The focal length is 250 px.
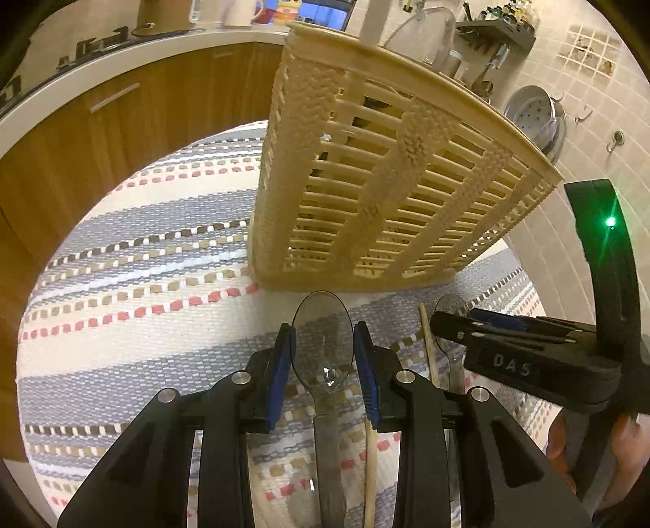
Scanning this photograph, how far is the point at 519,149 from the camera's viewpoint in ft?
0.23

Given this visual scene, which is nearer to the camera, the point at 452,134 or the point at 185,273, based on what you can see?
the point at 452,134

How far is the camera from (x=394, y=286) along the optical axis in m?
0.18

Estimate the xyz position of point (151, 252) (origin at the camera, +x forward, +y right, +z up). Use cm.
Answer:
(13.9, -11.7, 1.1)

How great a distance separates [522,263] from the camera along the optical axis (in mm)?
545

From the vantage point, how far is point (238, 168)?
205 mm

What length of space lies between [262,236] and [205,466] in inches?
3.85

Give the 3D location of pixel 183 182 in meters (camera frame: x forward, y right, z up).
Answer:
(0.177, -0.119, 0.073)

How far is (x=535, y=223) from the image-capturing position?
0.51m

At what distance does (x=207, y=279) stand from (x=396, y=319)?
0.430 ft

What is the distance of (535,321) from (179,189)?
298 millimetres

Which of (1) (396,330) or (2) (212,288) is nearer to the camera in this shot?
(2) (212,288)

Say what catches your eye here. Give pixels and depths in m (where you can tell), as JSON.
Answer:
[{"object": "wooden chopstick", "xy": [427, 337], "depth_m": 0.168}, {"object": "cream slatted basket", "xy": [389, 182], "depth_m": 0.087}, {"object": "striped woven mat", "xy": [134, 260], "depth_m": 0.132}, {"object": "clear plastic spoon", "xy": [322, 345]}, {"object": "wooden cabinet fronts", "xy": [101, 134]}]

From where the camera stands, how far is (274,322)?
144 millimetres

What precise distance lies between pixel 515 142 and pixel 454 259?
105mm

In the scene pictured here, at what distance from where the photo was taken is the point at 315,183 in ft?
0.29

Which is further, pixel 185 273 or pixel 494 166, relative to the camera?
pixel 185 273

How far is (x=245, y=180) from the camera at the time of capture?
19.9 centimetres
